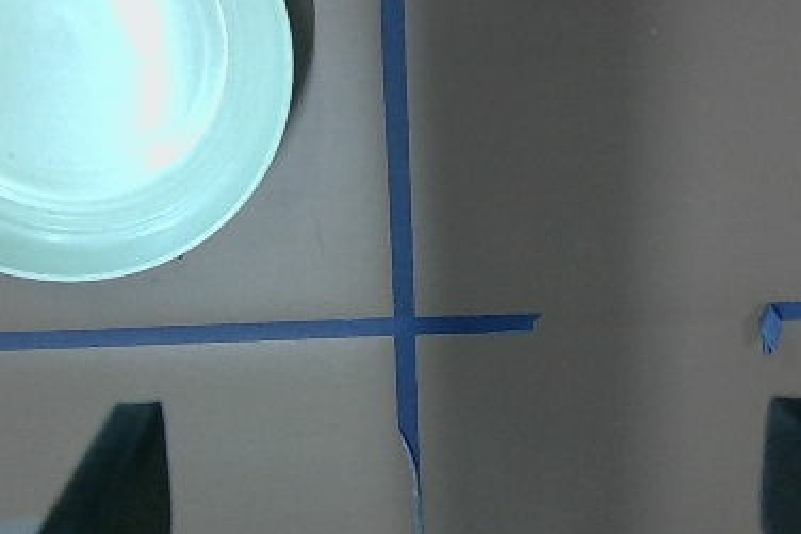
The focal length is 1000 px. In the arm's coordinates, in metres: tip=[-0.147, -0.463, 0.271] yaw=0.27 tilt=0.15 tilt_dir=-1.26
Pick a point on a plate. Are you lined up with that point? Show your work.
Plate: pixel (41, 26)
Going straight down, the gripper lands at: (427, 47)
Offset right in the image ≈ -0.156 m
Offset up in the image ≈ 0.013 m
Image right, in the arm's axes = (cos(yaw), sin(yaw)) = (cos(0.27), sin(0.27)) = (0.964, 0.267)
Image up, in the arm's axes = (-sin(yaw), cos(yaw)) = (-0.267, 0.964)
Move = offset right × image right + offset up × image up = -0.156 × (0.964, 0.267) + 0.013 × (-0.267, 0.964) = (-0.154, -0.029) m
Goal = tip + move = (-0.147, -0.463) + (-0.154, -0.029) = (-0.301, -0.492) m
Distance to move = √((-0.154)² + (-0.029)²) = 0.157 m
Lined up (within 0.02 m)? 0.157 ≥ 0.02, so no
